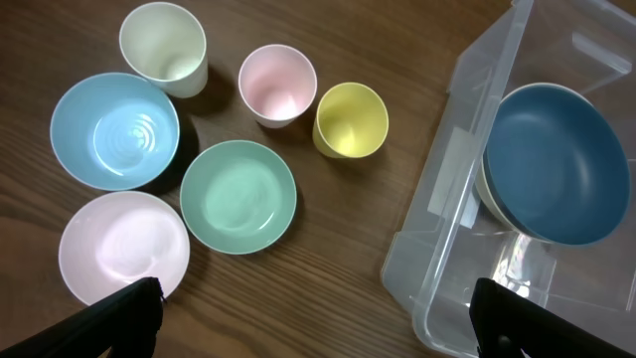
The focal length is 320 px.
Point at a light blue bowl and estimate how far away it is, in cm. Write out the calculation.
Pixel: (115, 120)
Edges: (115, 73), (115, 190)
Apparent size = 190 - 73 = 117 px
True size ≈ 12.1 cm
Depth = focal length * true size / apparent size = 320 * 12.1 / 117 = 33.1 cm
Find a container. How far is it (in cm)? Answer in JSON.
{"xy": [559, 41], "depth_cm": 37.6}
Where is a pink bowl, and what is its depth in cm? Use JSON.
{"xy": [124, 244], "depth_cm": 35.3}
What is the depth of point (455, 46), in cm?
44.8
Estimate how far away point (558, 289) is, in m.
0.436
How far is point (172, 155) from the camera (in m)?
0.332
